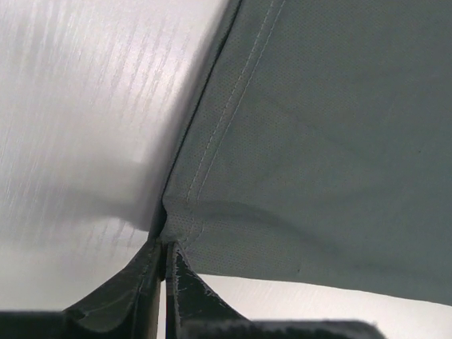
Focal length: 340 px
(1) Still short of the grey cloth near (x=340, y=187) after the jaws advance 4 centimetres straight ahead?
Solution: Yes.
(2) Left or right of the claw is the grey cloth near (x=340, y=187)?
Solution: Right.
